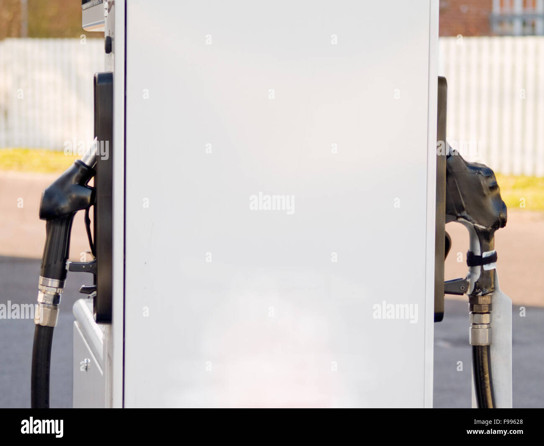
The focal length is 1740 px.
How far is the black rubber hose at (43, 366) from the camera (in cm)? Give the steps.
Edge pixels: (43, 326), (39, 408)
True span ≈ 13.2 cm
Span in pixels = √((43 − 39)² + (408 − 326)²) = 82 px
Distance from the camera = focal length × true span ÷ span in pixels = 1740 × 13.2 ÷ 82 = 280.1 cm
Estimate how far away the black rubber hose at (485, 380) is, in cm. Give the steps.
Edge pixels: (480, 345), (486, 408)
True span ≈ 10.0 cm
Span in pixels = √((486 − 480)² + (408 − 345)²) = 63 px
Distance from the camera = focal length × true span ÷ span in pixels = 1740 × 10.0 ÷ 63 = 276.2 cm
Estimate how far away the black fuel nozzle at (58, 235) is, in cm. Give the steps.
Edge pixels: (94, 142), (39, 325)
True span ≈ 29.3 cm
Span in pixels = √((94 − 39)² + (325 − 142)²) = 191 px
Distance from the camera = focal length × true span ÷ span in pixels = 1740 × 29.3 ÷ 191 = 266.9 cm
